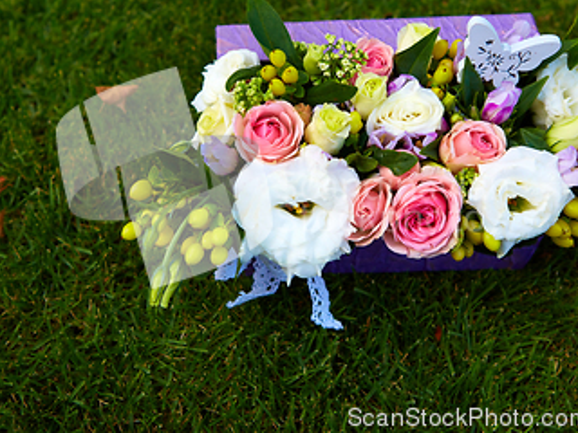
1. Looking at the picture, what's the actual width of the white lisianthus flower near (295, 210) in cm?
7.1 cm
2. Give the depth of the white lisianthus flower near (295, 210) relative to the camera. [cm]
39.5 cm
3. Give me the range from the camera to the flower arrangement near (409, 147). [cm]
41.4 cm
